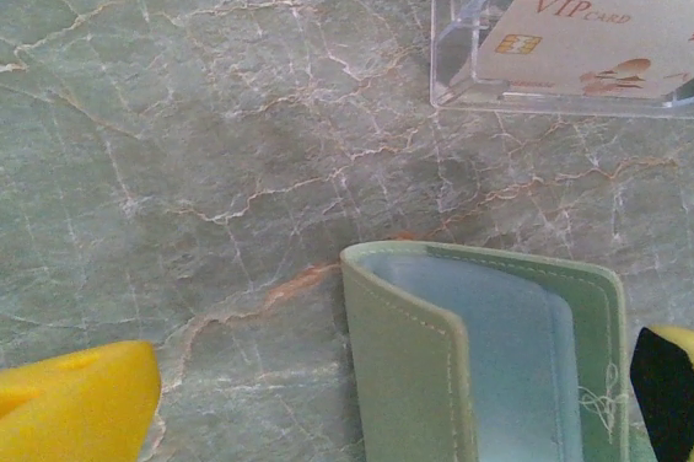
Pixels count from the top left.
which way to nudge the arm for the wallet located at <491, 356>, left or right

right

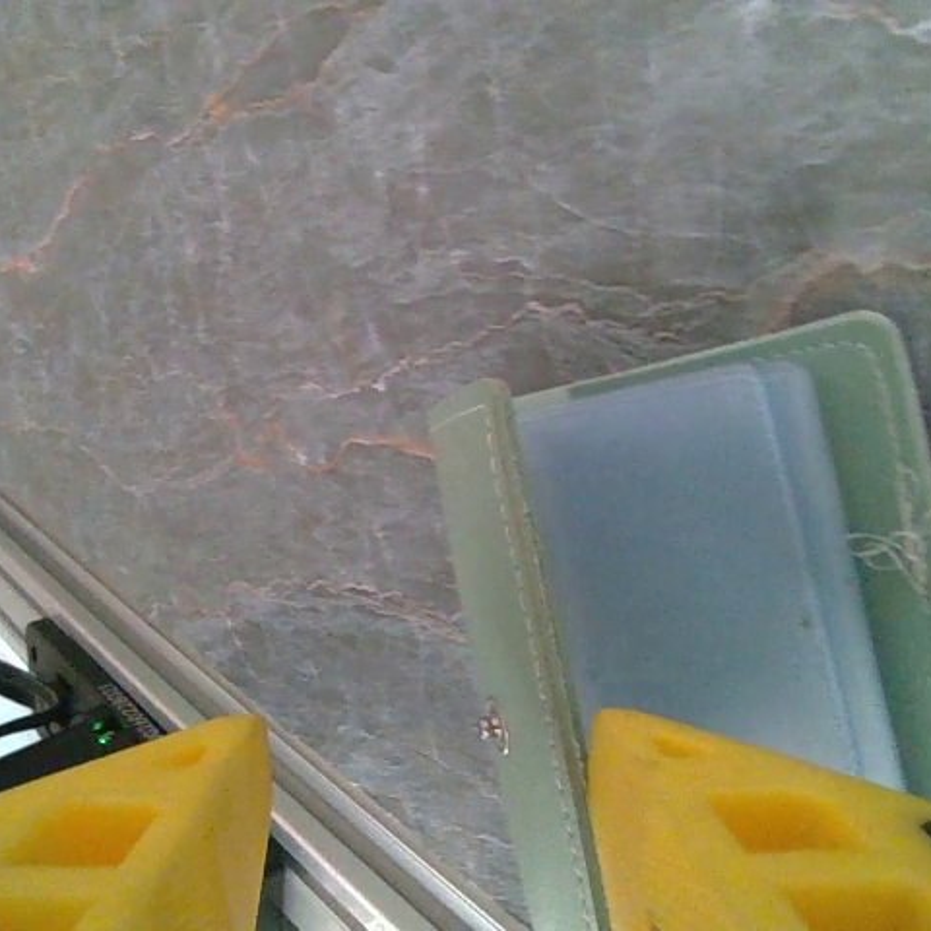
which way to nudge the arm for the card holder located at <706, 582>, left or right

right

